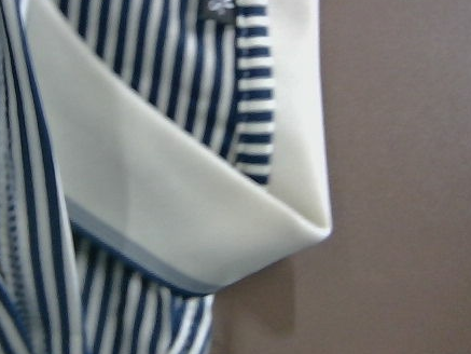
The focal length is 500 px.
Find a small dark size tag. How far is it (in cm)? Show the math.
Location: (216, 5)
Endpoints: (199, 0), (234, 0)
Apparent span = 234 − 199 = 35 px
Actual span ≈ 1.1 cm
Depth = focal length × actual span / apparent span = 500 × 1.1 / 35 = 15.7 cm
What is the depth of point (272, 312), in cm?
16.6
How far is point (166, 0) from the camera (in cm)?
15.1
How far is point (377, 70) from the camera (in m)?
0.177
